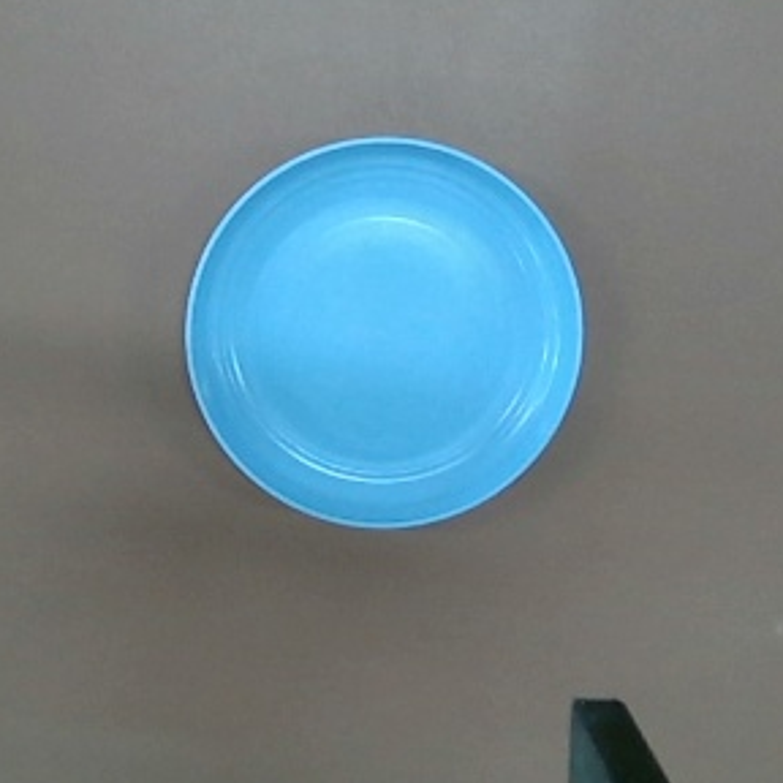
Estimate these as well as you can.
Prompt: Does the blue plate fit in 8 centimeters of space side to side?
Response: Nope.

